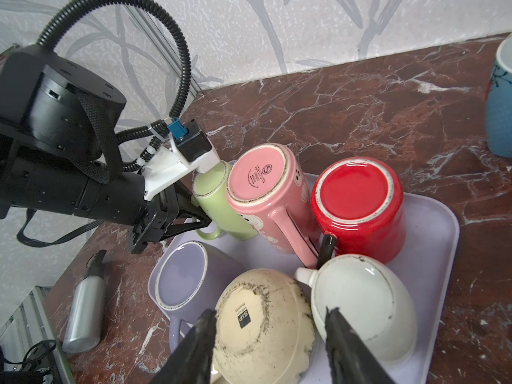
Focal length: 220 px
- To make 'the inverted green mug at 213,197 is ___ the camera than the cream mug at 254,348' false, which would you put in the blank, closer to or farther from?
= closer to
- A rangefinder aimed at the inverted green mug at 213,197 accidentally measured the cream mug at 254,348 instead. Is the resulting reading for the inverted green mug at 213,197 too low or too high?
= too low
